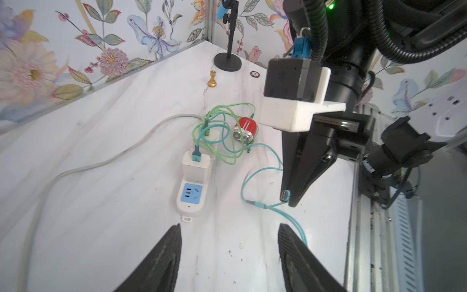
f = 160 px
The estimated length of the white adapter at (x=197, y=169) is 114 millimetres.
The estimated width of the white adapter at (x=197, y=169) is 50 millimetres.
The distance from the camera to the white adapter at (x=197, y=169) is 278 millimetres.
